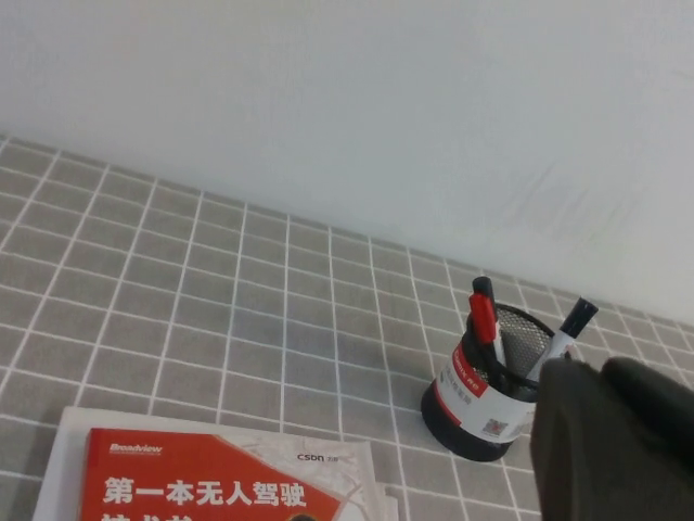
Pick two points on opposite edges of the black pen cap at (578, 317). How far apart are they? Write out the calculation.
Real size: about 3.1 cm
Edges: (568, 335), (589, 302)
Size in pixels = sqrt((589 - 568)^2 + (335 - 302)^2) = 39 px
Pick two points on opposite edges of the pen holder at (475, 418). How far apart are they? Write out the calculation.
Real size: about 13.0 cm
Edges: (452, 450), (530, 316)
Size in pixels = sqrt((530 - 452)^2 + (450 - 316)^2) = 155 px
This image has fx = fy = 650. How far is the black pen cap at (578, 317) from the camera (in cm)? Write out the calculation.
Depth = focal length * real size / size in pixels = 650 * 3.1 / 39 = 51.7 cm
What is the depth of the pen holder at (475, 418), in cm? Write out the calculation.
Depth = focal length * real size / size in pixels = 650 * 13.0 / 155 = 54.5 cm
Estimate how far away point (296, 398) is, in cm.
52.6
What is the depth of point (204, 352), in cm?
53.3
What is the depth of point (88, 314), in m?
0.523
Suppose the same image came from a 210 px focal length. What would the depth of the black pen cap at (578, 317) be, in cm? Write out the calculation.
Depth = focal length * real size / size in pixels = 210 * 3.1 / 39 = 16.7 cm
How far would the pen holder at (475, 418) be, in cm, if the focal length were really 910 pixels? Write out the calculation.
Depth = focal length * real size / size in pixels = 910 * 13.0 / 155 = 76.3 cm
